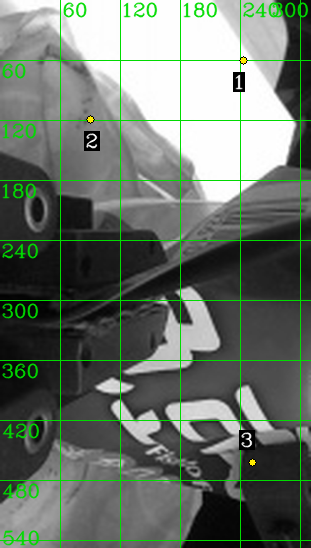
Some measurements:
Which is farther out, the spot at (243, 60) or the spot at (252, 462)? The spot at (243, 60).
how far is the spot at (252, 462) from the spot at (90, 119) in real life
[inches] 5.6 in.
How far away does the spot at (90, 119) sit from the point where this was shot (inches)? 8.5 in.
